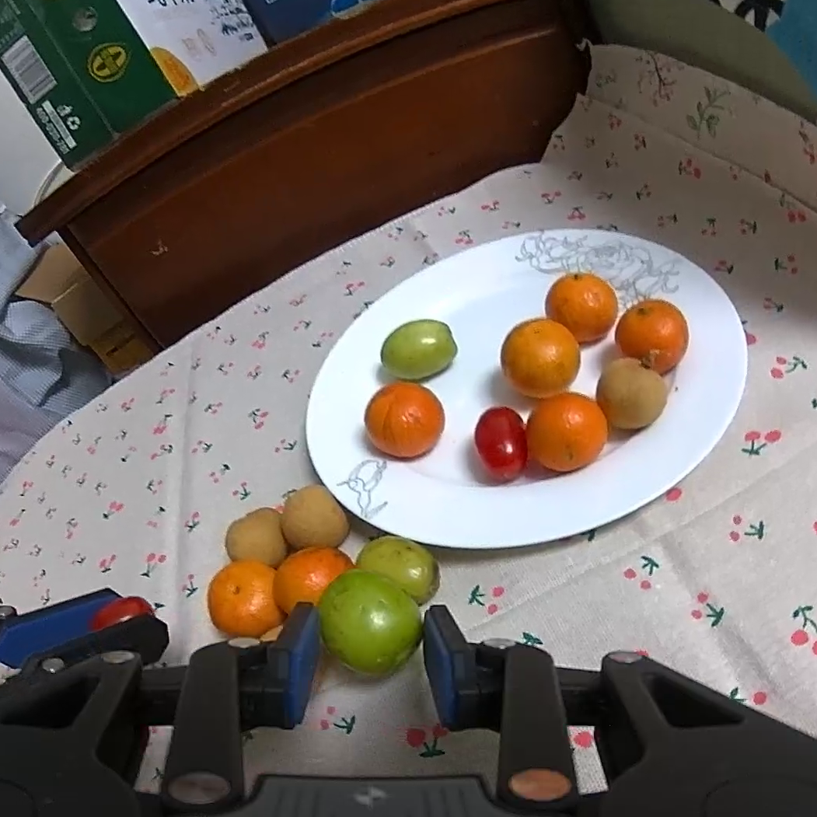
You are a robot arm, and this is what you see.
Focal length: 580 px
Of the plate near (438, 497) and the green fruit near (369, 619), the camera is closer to the green fruit.
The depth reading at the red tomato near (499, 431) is 212 mm.
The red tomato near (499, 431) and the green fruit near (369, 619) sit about 99 mm from each other.
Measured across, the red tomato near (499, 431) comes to 19 mm.
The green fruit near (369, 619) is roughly 29 mm across.
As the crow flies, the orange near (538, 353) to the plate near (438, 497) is 69 mm.
